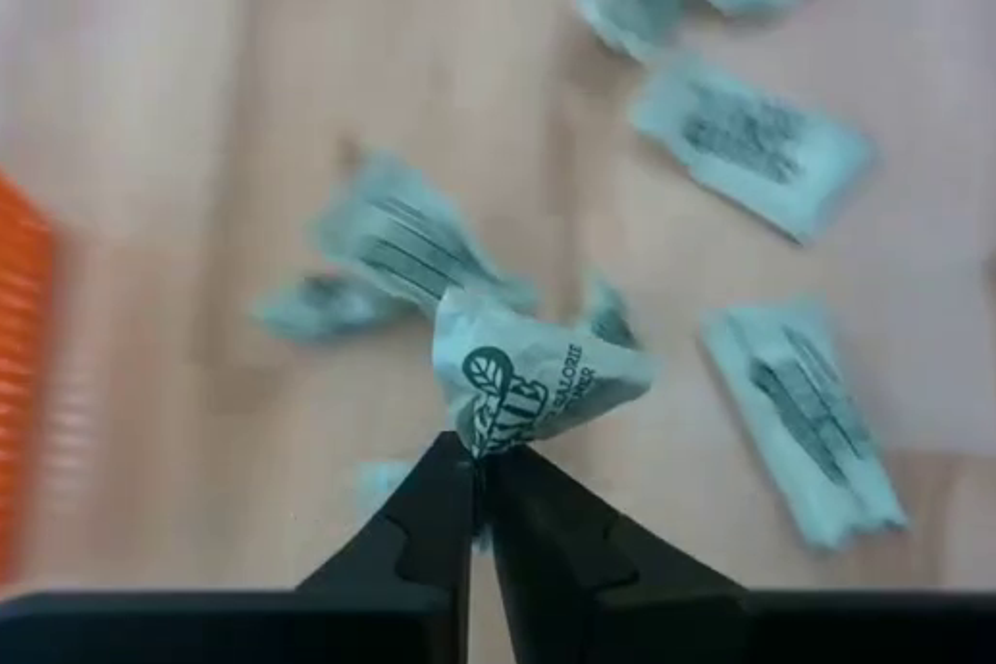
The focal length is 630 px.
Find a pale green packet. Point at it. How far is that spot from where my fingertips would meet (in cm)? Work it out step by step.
Where the fingertips would meet: pixel (481, 461), depth ≈ 11.0 cm
Pale green packet: pixel (767, 339), depth ≈ 15.8 cm
Forward = object depth - fingertip depth = 15.8 - 11.0 = 4.8 cm
Right of the fingertips ≈ 7.7 cm
Down from the fingertips ≈ -2.2 cm
Straight-line distance = √(forward² + right² + down²) = √(4.8² + 7.7² + (-2.2)²) = 9.3 cm
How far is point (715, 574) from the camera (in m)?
0.061
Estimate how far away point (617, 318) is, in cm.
17.0
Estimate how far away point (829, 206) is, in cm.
16.4
